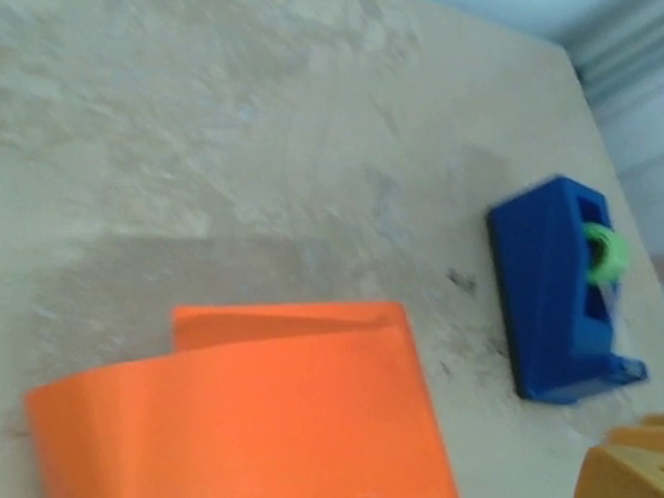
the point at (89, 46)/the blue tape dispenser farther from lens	the blue tape dispenser
